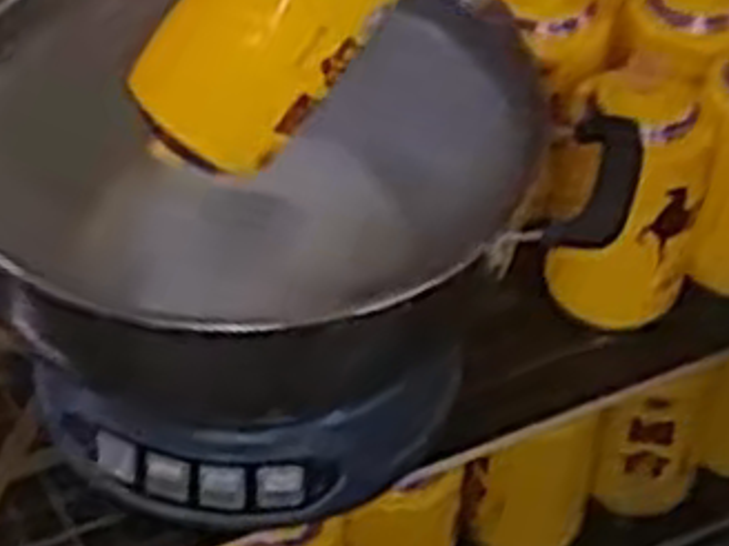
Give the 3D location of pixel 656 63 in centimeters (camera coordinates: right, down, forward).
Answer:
(19.3, -13.8, 108.8)

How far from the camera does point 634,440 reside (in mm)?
1178

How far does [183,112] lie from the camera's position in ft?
2.880

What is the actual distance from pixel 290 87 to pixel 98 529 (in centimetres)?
28.1

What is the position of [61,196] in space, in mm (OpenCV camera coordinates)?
(-180, -45, 968)

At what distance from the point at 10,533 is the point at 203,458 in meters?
0.132

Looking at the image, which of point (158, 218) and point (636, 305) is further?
point (636, 305)

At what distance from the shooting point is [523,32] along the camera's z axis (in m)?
1.088

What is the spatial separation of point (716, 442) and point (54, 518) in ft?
1.664

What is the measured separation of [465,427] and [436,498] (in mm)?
70

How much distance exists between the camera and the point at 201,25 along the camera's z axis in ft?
2.803

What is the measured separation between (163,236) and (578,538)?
432 millimetres

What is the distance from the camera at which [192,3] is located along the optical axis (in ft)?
2.793

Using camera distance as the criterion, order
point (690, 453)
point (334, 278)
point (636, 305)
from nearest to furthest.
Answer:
point (334, 278) < point (636, 305) < point (690, 453)

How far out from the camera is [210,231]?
943 millimetres

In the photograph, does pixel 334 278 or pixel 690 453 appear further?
pixel 690 453

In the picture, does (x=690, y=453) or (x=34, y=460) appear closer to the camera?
(x=34, y=460)

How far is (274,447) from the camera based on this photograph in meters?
0.909

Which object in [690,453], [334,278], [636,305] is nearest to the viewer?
[334,278]

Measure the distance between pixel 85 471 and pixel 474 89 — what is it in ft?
1.131

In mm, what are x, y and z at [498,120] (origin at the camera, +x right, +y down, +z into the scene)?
(86, -97, 1049)

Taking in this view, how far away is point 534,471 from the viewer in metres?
1.173

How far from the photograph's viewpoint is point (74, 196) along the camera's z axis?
3.165 ft
